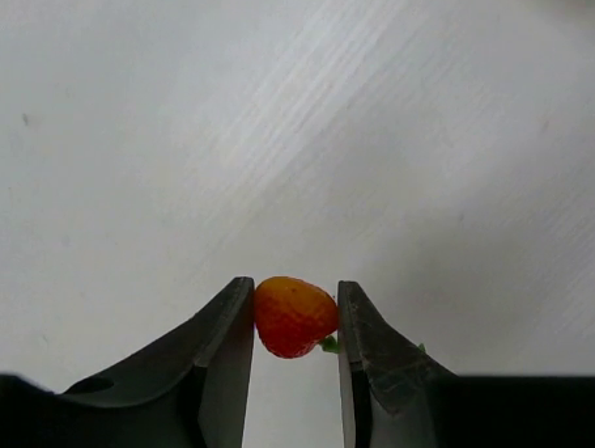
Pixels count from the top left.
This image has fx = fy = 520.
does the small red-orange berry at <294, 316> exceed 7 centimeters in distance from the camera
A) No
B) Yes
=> B)
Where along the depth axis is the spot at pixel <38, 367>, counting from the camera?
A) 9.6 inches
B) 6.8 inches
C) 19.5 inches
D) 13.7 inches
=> D)
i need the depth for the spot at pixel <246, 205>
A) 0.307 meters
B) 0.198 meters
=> A)
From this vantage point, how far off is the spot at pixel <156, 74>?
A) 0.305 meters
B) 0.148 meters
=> A)
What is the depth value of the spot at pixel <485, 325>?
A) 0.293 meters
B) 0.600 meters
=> A)
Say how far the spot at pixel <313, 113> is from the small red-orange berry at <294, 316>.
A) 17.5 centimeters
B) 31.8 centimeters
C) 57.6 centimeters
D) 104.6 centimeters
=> A)
